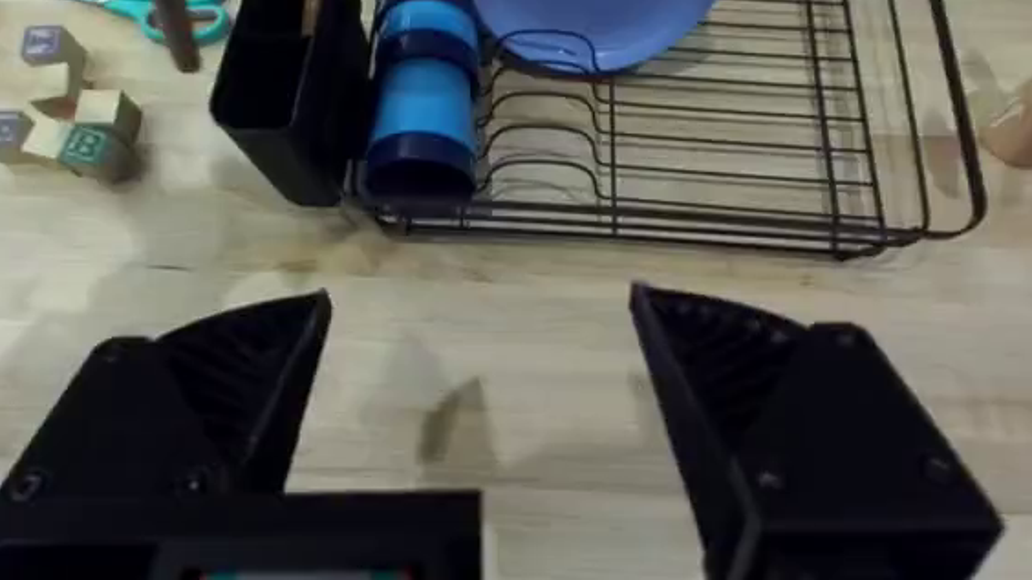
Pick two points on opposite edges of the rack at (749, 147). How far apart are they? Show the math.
True size ≈ 39.3 cm
Edges: (360, 203), (959, 72)
Size in pixels = sqrt((959 - 360)^2 + (203 - 72)^2) = 613 px
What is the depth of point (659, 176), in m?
0.511
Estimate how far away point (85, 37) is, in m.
0.560
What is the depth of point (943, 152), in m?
0.516
